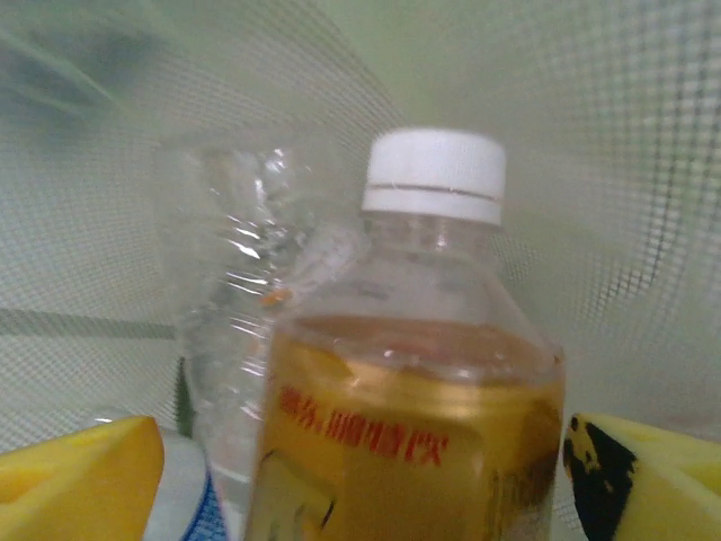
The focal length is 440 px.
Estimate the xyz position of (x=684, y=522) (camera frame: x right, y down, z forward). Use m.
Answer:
(0.046, 0.035, 0.061)

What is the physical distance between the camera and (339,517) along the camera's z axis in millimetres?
74

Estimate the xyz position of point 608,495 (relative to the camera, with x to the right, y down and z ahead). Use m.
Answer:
(0.046, 0.040, 0.079)

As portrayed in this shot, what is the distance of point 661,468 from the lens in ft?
0.217

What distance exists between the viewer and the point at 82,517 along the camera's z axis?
7.0 cm

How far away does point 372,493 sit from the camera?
0.073 metres

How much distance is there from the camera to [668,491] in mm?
63

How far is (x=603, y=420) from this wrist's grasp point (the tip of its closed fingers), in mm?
47

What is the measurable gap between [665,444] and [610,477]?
0.036 ft

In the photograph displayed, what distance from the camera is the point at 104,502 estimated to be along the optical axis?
0.075 m

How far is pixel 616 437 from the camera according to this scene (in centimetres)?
7.6

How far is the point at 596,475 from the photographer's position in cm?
8.3

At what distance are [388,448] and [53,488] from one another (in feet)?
0.167

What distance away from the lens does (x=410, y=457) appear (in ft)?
0.240

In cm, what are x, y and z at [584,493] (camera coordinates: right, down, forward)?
(4.5, 4.4, 8.7)
